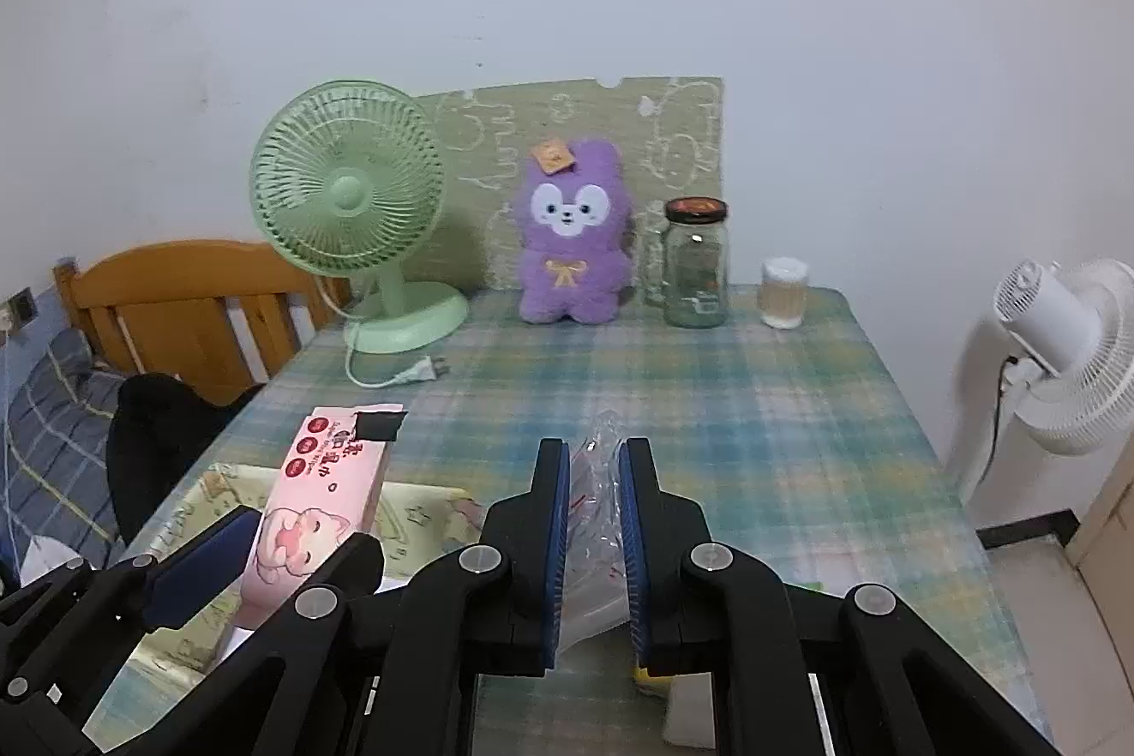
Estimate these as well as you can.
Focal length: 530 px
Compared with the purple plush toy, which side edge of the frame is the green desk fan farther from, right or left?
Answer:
Right.
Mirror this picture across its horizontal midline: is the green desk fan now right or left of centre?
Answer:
Left.
